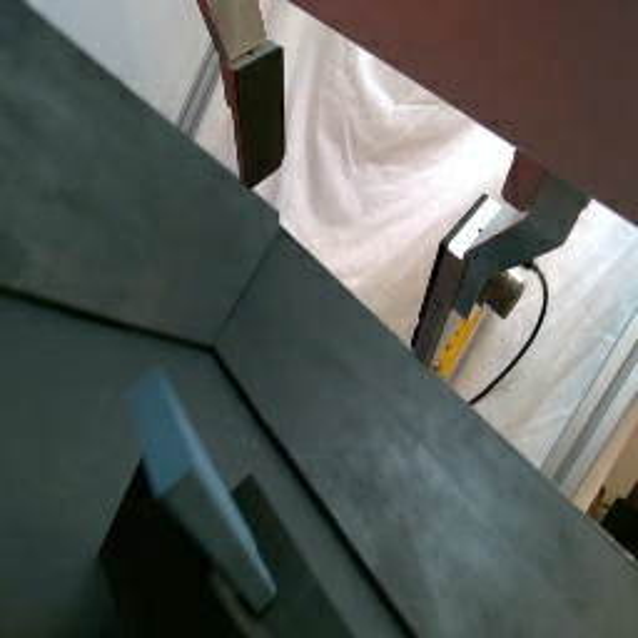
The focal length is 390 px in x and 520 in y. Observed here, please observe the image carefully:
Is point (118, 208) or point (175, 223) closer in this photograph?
point (118, 208)

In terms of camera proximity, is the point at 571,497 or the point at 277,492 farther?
the point at 571,497

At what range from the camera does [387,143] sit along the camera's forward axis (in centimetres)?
69.2

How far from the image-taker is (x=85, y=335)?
0.36 m

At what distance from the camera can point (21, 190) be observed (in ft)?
1.11

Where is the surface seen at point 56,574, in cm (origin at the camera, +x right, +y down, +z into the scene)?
(-12.8, 9.5, 19.3)

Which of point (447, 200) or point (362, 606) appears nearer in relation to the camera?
point (362, 606)

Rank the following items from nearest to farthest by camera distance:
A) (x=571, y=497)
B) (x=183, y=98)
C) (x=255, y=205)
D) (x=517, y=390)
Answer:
(x=571, y=497), (x=517, y=390), (x=255, y=205), (x=183, y=98)

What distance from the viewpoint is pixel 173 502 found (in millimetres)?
137

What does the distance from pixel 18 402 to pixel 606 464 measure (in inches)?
23.71

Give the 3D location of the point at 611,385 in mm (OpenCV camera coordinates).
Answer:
(350, 55, 450)

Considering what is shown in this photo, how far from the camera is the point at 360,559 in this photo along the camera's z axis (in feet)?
1.21

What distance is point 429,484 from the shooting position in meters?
0.41

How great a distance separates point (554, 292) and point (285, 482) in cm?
40.6

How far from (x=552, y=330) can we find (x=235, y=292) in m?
0.43

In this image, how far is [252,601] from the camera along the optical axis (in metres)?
0.23

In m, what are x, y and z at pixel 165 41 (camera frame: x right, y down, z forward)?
(-0.363, -0.524, 0.963)

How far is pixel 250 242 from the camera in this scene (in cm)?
59.5

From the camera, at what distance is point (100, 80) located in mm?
412

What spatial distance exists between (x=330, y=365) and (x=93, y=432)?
283mm

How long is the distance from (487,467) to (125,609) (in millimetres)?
364

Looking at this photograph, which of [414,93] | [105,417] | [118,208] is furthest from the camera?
[414,93]

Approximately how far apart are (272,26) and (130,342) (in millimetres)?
728
